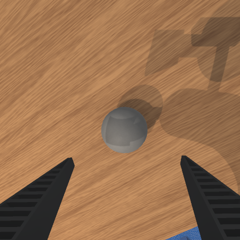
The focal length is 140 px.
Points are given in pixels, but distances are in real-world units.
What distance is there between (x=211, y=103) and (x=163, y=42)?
11.9cm

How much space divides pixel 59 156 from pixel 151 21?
0.27 meters

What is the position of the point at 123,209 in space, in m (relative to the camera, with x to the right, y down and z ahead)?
(0.008, 0.177, 0.280)

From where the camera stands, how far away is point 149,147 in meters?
0.24

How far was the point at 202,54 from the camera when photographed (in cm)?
19.5

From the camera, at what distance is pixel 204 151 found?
226 millimetres

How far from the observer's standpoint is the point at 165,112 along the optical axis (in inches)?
8.80

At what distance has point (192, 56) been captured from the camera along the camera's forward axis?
0.20 metres

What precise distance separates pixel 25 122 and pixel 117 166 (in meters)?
0.18

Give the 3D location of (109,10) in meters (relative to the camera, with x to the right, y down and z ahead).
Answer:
(-0.014, -0.157, 0.206)

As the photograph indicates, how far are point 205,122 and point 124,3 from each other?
0.707 feet

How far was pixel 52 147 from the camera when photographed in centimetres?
27.5

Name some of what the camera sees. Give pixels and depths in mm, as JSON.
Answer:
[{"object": "ball", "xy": [124, 130], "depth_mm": 174}]

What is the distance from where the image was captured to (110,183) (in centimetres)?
27.2

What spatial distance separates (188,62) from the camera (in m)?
0.20
